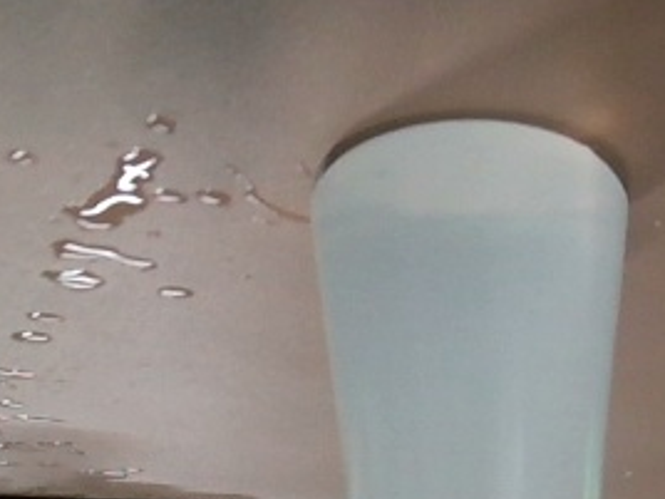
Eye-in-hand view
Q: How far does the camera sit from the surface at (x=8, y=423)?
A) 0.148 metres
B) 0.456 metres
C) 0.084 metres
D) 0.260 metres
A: B
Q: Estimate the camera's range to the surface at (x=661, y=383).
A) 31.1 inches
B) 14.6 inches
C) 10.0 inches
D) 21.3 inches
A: B
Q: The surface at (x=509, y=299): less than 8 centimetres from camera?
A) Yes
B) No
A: B
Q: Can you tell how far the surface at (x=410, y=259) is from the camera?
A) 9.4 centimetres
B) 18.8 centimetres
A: B
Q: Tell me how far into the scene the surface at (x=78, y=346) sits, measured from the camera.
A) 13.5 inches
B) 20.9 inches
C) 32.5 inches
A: A
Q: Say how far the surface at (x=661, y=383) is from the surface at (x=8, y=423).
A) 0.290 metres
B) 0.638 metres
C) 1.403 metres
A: A
